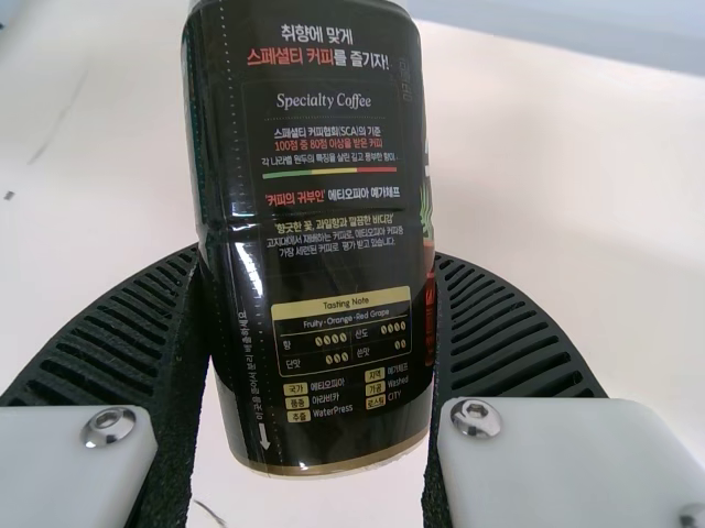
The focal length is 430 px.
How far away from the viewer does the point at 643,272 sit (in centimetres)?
21.4

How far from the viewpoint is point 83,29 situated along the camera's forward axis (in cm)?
35.0

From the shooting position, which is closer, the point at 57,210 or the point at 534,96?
the point at 534,96

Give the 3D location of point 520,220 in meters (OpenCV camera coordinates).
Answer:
(0.090, -0.023, 0.233)

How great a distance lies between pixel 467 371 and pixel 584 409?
0.020 m

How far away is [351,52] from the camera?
91 mm

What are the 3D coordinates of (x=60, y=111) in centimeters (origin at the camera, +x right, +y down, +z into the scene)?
(-22.1, -11.4, 32.1)

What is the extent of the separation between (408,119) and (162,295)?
6.9cm

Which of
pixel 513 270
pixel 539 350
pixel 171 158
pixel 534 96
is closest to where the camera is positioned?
pixel 539 350

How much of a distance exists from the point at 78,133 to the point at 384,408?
32.2 centimetres

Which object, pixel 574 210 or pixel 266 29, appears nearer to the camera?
pixel 266 29

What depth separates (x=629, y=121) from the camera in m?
0.243

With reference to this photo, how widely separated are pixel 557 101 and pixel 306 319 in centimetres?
23.6

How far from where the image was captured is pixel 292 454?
3.74 inches

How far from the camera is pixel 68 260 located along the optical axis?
27.3 centimetres

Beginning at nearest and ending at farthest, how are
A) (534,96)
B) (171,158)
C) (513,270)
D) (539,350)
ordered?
(539,350) < (513,270) < (534,96) < (171,158)

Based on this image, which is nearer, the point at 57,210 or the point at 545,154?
the point at 545,154

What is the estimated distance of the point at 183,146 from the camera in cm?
28.9

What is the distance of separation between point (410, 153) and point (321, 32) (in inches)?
1.24

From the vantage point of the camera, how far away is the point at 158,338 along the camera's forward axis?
0.284ft

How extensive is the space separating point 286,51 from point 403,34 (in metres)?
0.028

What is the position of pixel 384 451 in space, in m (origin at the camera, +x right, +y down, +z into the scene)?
(0.007, 0.043, 0.099)

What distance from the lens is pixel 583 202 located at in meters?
0.231
